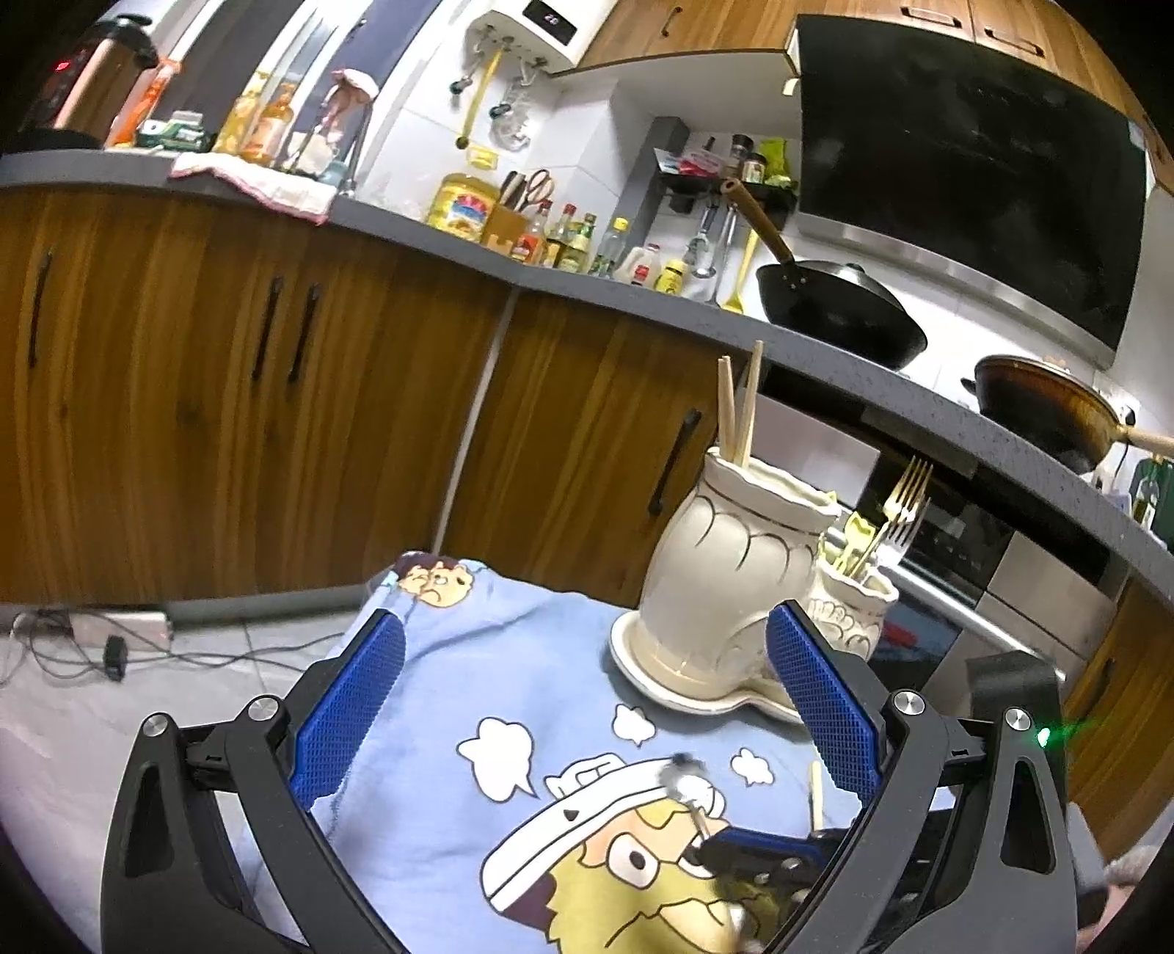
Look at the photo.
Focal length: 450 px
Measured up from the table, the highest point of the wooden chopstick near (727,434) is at 18.6 centimeters.
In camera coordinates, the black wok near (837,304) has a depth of 60.7 centimeters.
